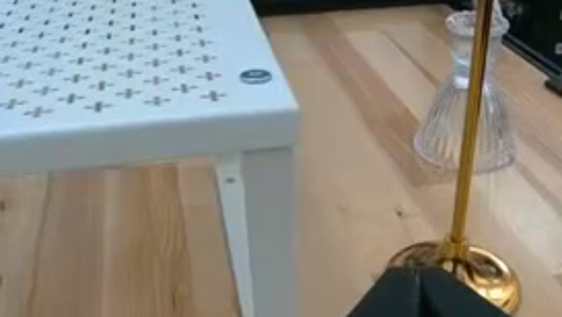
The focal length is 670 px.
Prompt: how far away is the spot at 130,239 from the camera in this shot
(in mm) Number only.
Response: 409

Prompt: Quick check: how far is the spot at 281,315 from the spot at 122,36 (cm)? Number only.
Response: 12.2

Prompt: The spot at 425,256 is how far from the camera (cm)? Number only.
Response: 35.3

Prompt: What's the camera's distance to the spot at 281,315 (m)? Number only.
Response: 0.246

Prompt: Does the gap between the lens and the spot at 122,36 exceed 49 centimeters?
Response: No.

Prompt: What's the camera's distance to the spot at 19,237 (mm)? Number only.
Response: 418

